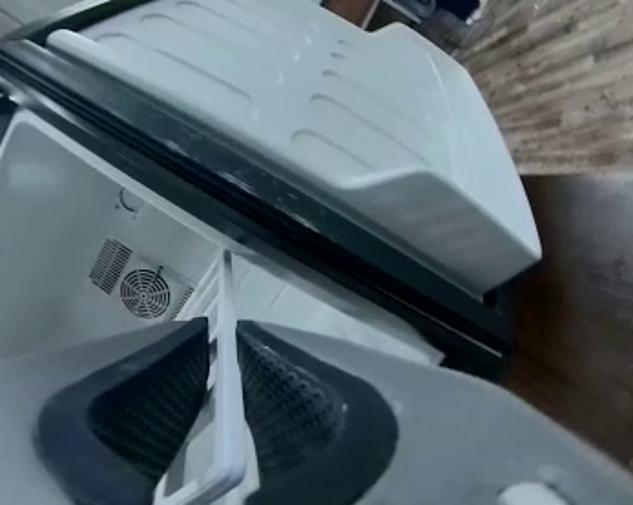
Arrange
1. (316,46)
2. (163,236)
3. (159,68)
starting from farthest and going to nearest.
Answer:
(163,236), (316,46), (159,68)

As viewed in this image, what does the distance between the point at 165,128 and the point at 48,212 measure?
23.2 cm

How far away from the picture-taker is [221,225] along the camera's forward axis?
0.459 feet

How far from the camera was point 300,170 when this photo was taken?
0.486ft

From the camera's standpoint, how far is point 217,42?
0.622 feet

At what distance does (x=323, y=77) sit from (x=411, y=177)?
16.9cm

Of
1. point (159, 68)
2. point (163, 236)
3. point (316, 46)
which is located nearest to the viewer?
point (159, 68)

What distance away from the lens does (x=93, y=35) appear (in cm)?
11.9

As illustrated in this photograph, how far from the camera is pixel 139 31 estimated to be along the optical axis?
0.146m

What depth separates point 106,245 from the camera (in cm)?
33.3

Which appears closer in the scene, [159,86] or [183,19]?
[159,86]

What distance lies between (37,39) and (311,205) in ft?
0.721

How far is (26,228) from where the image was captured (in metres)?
0.185

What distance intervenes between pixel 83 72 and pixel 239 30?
18.1 cm

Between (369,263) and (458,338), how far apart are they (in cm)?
8.7

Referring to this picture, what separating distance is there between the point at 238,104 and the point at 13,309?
1.260ft

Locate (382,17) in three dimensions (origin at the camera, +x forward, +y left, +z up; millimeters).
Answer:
(3221, -1203, 3230)

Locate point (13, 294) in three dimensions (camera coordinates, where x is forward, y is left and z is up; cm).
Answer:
(21.2, 35.4, -7.9)

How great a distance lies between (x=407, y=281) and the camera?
0.166 meters

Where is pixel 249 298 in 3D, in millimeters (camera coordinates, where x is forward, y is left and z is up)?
(400, 95, -68)

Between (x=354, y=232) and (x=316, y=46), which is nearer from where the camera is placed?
(x=354, y=232)

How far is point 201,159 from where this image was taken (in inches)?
4.82

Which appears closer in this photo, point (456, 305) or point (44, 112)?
point (44, 112)
